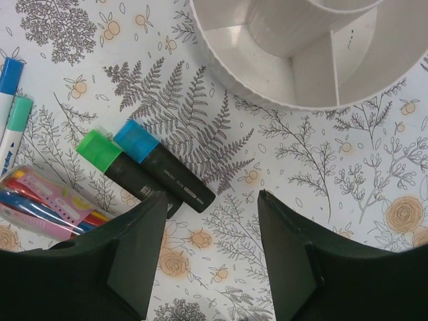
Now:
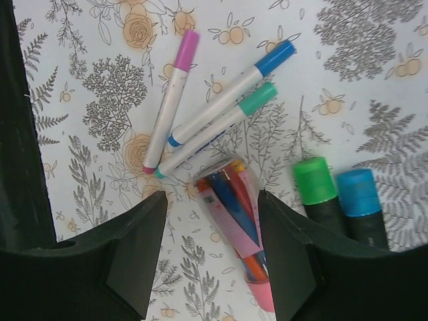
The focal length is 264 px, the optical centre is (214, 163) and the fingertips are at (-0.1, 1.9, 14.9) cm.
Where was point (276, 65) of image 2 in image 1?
[16, 80]
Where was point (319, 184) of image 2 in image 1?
[102, 150]
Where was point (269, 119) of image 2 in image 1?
[42, 124]
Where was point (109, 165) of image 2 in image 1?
out of view
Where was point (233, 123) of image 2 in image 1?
[11, 142]
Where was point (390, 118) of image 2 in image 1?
[126, 73]
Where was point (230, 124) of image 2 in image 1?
[10, 145]
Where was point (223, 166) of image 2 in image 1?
[1, 181]
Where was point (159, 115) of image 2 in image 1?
out of view
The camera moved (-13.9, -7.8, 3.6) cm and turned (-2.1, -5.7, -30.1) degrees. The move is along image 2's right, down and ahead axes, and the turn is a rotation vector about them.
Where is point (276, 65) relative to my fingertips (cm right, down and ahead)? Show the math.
In image 1: (16, 80)
Lens distortion: small
With the camera's turn undone = (16, 80) rotated by (2.1, 5.7, 30.1) degrees = (116, -4)
Disparity in x = 116 - 276 = -160 px
Pixels from centre = 116 - 214 = -98 px
Depth = (focal length × move right - pixels from centre × move ahead) / disparity = (264 × (-13.9) - (-98) × 3.6) / (-160) = (-3669.6 - (-352.8)) / (-160) = -3316.8 / (-160) = 20.7 cm
Right of the camera = (x - centre x) × depth / focal length = (276 - 214) × 20.7 / 264 = 4.9 cm
Down from the camera = (y - centre y) × depth / focal length = (65 - 163) × 20.7 / 264 = -7.7 cm
Offset = (right, down, depth) - fingertips = (4.9, -7.7, 20.7) - (-0.1, 1.9, 14.9) = (5.0, -9.6, 5.8) cm
Between the fingers? no
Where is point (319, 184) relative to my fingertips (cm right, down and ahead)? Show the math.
In image 1: (102, 150)
Lens distortion: small
With the camera's turn undone = (102, 150) rotated by (2.1, 5.7, 30.1) degrees = (153, 95)
Disparity in x = 153 - 319 = -166 px
Pixels from centre = 153 - 214 = -61 px
Depth = (focal length × move right - pixels from centre × move ahead) / disparity = (264 × (-13.9) - (-61) × 3.6) / (-166) = (-3669.6 - (-219.6)) / (-166) = -3450 / (-166) = 20.8 cm
Right of the camera = (x - centre x) × depth / focal length = (319 - 214) × 20.8 / 264 = 8.3 cm
Down from the camera = (y - centre y) × depth / focal length = (184 - 163) × 20.8 / 264 = 1.7 cm
Offset = (right, down, depth) - fingertips = (8.3, 1.7, 20.8) - (-0.1, 1.9, 14.9) = (8.4, -0.2, 5.9) cm
Between the fingers? no
